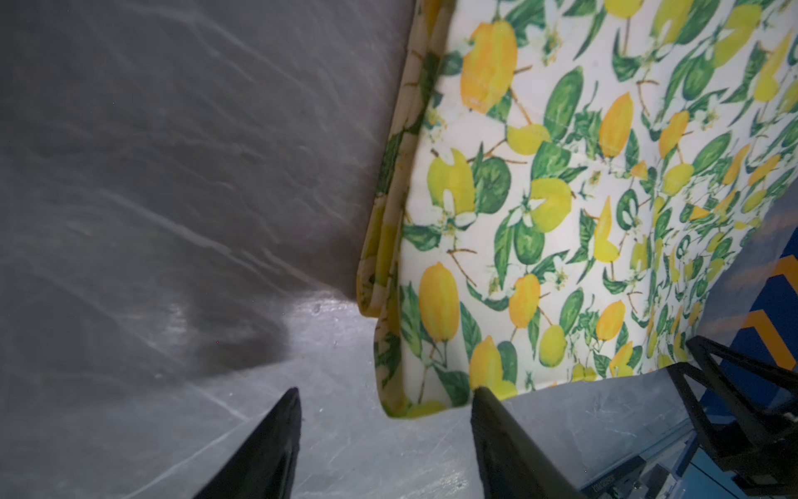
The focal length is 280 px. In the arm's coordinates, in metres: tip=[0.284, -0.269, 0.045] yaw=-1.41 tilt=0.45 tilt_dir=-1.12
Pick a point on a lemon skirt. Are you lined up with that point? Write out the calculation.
Lemon skirt: pixel (588, 165)
Spot straight below the gripper: (386, 406)
Error right in the image ≈ 0.104 m
Error up in the image ≈ 0.069 m
Image right, in the arm's axes = (cos(yaw), sin(yaw)) = (cos(-1.41), sin(-1.41)) = (0.160, -0.987)
Image up, in the arm's axes = (-sin(yaw), cos(yaw)) = (0.987, 0.160)
Move = error right × image right + error up × image up = 0.104 × (0.160, -0.987) + 0.069 × (0.987, 0.160) = (0.085, -0.092) m
New position = tip + move = (0.284, -0.269) + (0.085, -0.092) = (0.369, -0.361) m
Length of the move = √(0.085² + (-0.092)²) = 0.125 m
Lined up (within 0.02 m)? 0.125 ≥ 0.02, so no
